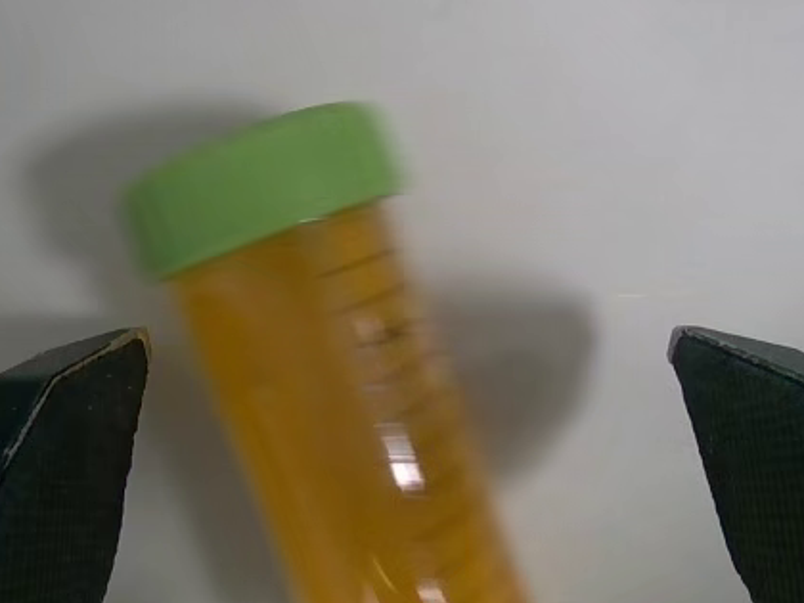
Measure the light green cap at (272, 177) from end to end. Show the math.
Actual size: about 3.3 cm
Endpoints: (133, 229), (383, 137)
Size in pixels = sqrt((383 - 133)^2 + (229 - 137)^2) = 266 px
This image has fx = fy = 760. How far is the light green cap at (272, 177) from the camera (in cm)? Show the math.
Distance = focal length * actual size / size in pixels = 760 * 3.3 / 266 = 9.4 cm
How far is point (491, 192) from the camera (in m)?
0.12
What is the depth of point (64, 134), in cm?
11.4
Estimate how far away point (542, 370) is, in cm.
11.8
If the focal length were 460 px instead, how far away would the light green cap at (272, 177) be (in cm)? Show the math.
Distance = focal length * actual size / size in pixels = 460 * 3.3 / 266 = 5.7 cm
